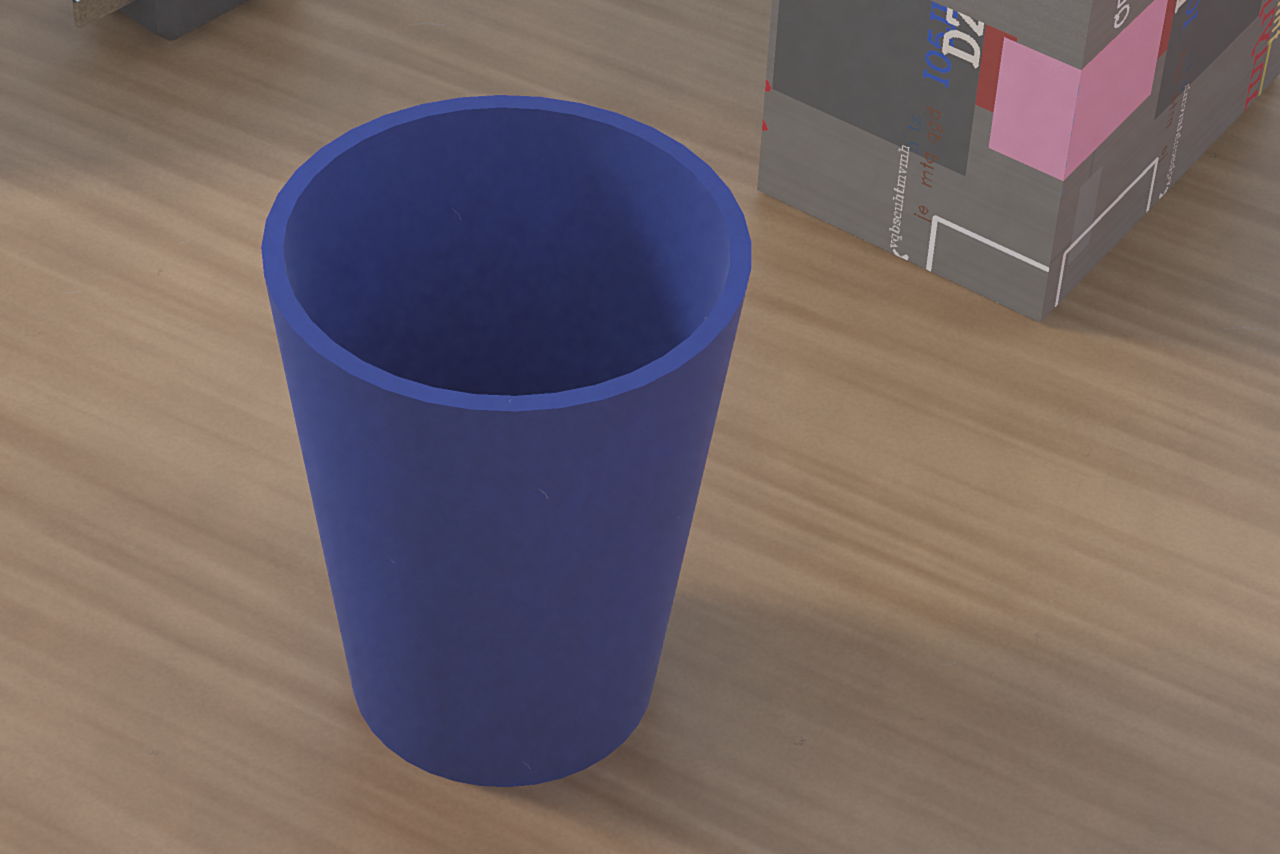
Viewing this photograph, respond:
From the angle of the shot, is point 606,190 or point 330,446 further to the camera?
point 606,190

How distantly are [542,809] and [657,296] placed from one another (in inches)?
3.14

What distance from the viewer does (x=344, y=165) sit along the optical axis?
18.09 inches

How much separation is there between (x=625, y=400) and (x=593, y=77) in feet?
0.669

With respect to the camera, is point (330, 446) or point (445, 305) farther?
point (445, 305)

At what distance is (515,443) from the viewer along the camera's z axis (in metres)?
0.425

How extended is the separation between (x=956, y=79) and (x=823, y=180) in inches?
1.65

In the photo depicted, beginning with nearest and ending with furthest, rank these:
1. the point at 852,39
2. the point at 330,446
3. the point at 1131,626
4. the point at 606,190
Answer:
1. the point at 330,446
2. the point at 606,190
3. the point at 1131,626
4. the point at 852,39

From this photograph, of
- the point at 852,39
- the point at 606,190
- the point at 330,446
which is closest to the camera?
the point at 330,446

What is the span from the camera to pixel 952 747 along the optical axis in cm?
49.7

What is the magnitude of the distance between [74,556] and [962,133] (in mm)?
168

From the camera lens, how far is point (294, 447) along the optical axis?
1.772ft

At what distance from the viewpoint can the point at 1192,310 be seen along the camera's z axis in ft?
1.885

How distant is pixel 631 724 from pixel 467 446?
0.273ft

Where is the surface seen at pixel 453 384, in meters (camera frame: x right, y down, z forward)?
(-0.029, -0.007, 0.495)

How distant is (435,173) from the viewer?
471mm

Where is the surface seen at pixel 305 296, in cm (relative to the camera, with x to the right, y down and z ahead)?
(-4.8, -1.9, 45.7)

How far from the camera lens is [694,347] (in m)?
0.430

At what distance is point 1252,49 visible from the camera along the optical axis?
1.983 feet

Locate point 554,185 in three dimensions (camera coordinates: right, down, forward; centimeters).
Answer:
(-1.3, -3.6, 47.4)

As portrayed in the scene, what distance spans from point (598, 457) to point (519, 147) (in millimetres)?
61

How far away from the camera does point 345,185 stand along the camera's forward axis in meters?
0.461

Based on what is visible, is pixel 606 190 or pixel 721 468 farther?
pixel 721 468
